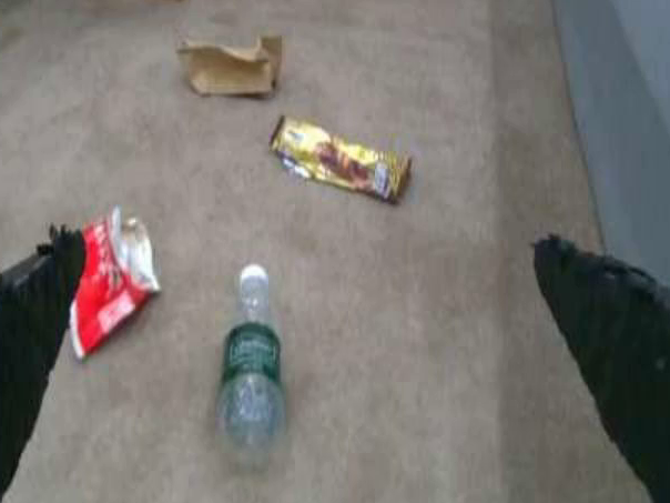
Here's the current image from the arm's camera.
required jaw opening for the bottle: 5.1 cm
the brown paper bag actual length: 16.6 cm
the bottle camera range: 45.9 cm
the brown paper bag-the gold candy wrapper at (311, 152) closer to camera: the gold candy wrapper
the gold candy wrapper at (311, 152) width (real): 5.9 cm
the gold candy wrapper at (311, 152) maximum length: 20.4 cm
